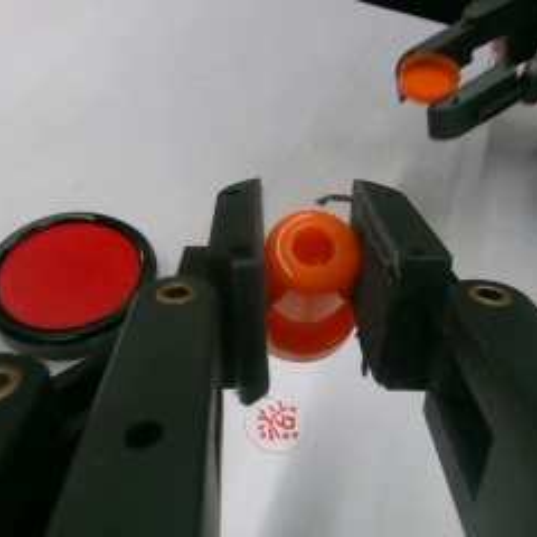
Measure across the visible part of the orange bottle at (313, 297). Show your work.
Actual size ≈ 3.1 cm
Opposite edges: (313, 211), (313, 359)
Size in pixels = 359 - 211 = 148 px
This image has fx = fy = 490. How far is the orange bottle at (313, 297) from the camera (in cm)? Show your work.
Distance from the camera = focal length * actual size / size in pixels = 490 * 3.1 / 148 = 10.3 cm
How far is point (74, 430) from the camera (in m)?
0.061
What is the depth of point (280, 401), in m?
0.185
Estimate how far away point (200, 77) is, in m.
0.327
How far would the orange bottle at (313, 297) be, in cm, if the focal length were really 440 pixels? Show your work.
Distance from the camera = focal length * actual size / size in pixels = 440 * 3.1 / 148 = 9.2 cm
